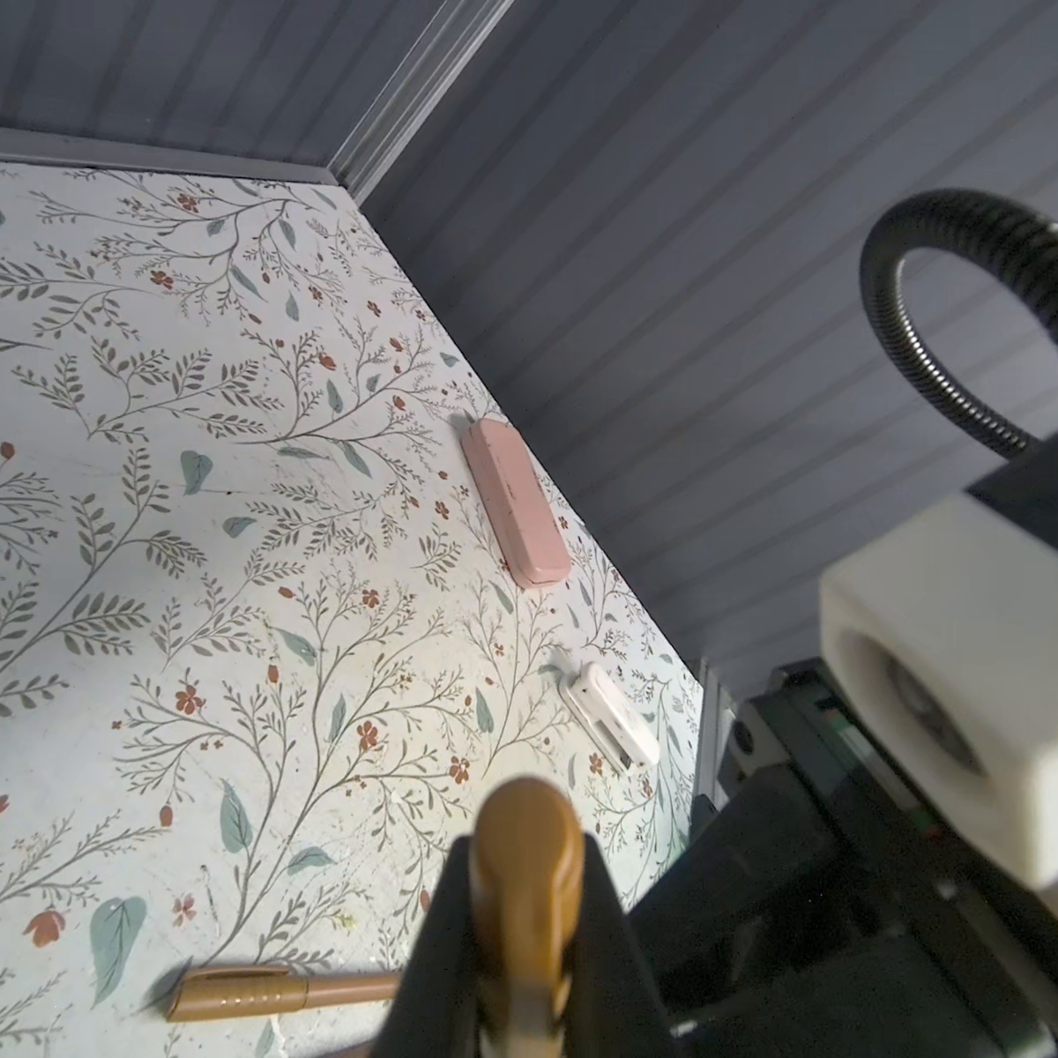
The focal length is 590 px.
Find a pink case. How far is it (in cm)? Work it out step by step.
Location: (496, 453)
Edges: (484, 419), (547, 585)
Size in pixels = √((547 − 484)² + (585 − 419)²) = 178 px
Actual size ≈ 16.4 cm
Depth = focal length × actual size ÷ size in pixels = 590 × 16.4 ÷ 178 = 54.4 cm
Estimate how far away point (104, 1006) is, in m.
0.224
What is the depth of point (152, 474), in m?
0.334
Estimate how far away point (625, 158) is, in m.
0.605
